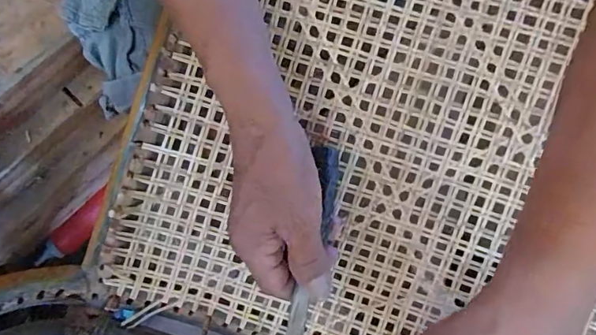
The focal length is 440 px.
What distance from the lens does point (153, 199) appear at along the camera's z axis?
325 mm

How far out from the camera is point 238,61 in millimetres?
260

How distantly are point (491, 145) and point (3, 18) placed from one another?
430 mm

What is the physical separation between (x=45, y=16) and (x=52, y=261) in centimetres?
38.6

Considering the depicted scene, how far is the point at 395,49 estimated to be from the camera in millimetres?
329

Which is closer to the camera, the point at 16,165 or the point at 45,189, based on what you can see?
the point at 16,165

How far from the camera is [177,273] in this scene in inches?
13.35

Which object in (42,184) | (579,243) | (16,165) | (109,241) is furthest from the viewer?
(42,184)

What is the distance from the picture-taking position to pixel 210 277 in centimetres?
34.1

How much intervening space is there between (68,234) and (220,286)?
0.372 m

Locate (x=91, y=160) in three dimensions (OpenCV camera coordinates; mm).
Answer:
(-243, -8, 495)

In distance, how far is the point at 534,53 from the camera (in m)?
0.330

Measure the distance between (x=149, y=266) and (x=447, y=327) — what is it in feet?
0.699

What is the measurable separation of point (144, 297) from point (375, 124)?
0.224 metres

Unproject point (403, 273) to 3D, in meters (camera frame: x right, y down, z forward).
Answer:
(0.077, 0.080, 0.342)

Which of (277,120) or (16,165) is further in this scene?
(16,165)

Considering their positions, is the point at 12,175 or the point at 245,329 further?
the point at 12,175

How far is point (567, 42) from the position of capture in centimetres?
32.7

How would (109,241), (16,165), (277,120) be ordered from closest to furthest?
1. (277,120)
2. (109,241)
3. (16,165)

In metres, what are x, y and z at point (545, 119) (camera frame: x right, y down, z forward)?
(0.171, -0.033, 0.330)

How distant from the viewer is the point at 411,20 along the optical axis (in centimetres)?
33.0

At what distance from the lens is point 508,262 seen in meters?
0.255
